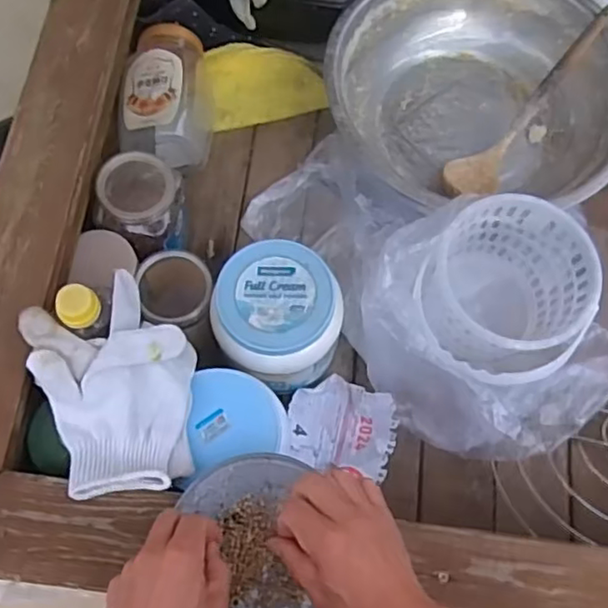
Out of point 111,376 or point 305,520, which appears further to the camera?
point 111,376

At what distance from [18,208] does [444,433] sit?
490mm

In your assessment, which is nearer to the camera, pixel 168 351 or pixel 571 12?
pixel 168 351

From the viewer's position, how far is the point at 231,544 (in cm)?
51.8

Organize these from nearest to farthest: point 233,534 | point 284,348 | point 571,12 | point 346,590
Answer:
point 346,590 → point 233,534 → point 284,348 → point 571,12

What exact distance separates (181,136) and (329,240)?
223 millimetres

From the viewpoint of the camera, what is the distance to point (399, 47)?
2.956 feet

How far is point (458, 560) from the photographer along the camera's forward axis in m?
0.53

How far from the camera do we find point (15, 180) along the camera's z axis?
623 millimetres

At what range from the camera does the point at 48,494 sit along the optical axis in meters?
0.52

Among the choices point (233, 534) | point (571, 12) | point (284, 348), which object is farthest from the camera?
point (571, 12)

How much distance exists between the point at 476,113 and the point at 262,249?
0.43 meters

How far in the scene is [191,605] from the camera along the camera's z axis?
1.384ft

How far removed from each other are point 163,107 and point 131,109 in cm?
4.0

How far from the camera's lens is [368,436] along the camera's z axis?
2.443 feet

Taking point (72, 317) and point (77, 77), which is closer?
point (72, 317)

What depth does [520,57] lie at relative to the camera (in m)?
0.91

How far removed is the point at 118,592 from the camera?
1.440 feet

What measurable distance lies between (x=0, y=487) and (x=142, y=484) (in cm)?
11.6

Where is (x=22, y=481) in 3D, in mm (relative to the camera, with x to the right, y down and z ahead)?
(-233, 147, 528)

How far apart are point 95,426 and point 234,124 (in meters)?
0.47

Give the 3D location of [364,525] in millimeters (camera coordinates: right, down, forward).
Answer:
(43, 158, 462)

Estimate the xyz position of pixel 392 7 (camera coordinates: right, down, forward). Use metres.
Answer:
(0.118, -0.396, 0.869)
